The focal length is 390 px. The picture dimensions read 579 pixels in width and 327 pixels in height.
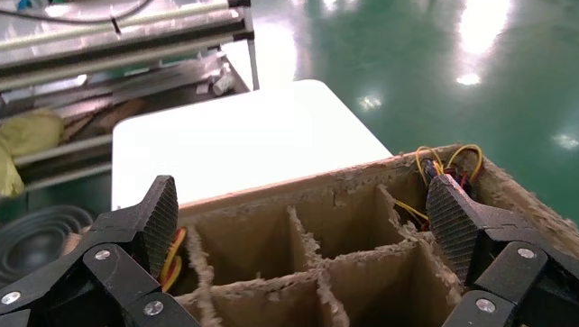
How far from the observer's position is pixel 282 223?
1.306ft

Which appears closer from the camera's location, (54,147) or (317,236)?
(317,236)

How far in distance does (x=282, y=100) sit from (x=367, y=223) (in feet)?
2.102

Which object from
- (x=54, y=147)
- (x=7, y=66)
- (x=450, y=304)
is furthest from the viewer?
(x=54, y=147)

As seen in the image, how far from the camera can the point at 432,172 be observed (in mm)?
373

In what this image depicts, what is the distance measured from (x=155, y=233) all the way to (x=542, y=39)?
11.318 ft

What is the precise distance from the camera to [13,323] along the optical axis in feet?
0.253

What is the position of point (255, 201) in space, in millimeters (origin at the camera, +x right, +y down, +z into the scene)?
(-33, 37, 378)

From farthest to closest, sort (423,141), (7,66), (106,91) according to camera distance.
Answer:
(423,141) → (106,91) → (7,66)

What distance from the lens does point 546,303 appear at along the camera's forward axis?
96 mm

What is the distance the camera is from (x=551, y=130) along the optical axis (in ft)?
6.758

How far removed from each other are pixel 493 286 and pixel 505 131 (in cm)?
224.3

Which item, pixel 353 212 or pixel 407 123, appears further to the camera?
pixel 407 123

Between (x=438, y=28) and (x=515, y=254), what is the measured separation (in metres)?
3.391

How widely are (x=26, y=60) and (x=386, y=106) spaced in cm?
175.6

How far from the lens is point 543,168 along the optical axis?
72.52 inches

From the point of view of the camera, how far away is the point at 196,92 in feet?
5.426

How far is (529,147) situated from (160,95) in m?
1.766

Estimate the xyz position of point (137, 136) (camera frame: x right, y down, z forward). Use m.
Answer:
(-0.367, -0.065, 0.934)

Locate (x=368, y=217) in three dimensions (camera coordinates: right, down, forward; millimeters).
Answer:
(85, 59, 428)

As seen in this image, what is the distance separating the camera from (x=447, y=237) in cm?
13.2

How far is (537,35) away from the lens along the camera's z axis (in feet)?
9.626
